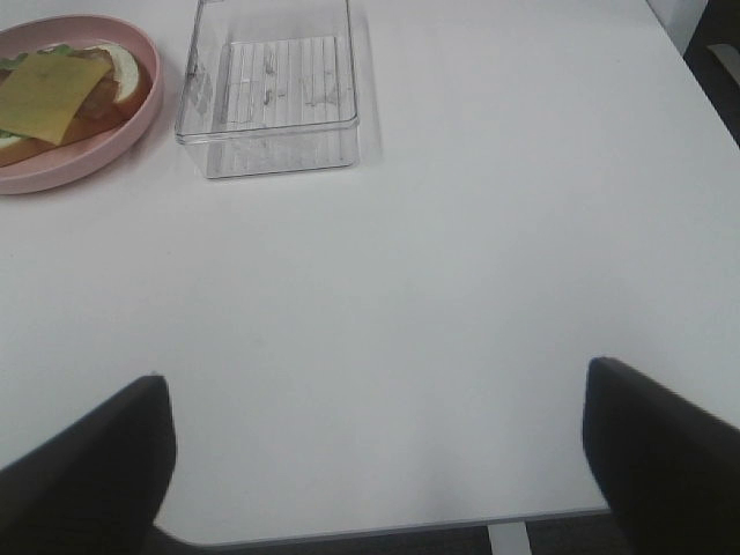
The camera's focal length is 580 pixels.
Right now, the plate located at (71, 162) is 395 mm from the gripper tips.
